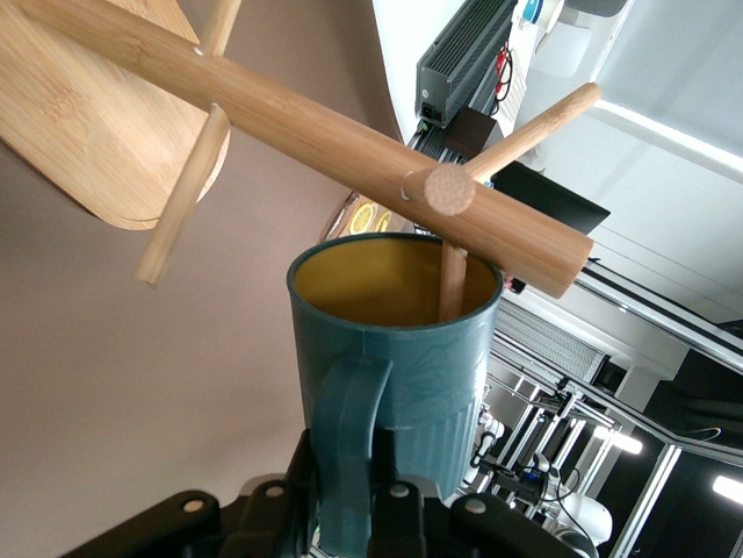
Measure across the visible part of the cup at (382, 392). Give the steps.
Physical span ≈ 6.6 cm
Opposite edges: (303, 403), (484, 380)
Apparent span = √((484 − 303)² + (403 − 380)²) = 182 px
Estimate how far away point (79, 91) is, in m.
0.260
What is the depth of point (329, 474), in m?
0.132
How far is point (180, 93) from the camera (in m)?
0.194
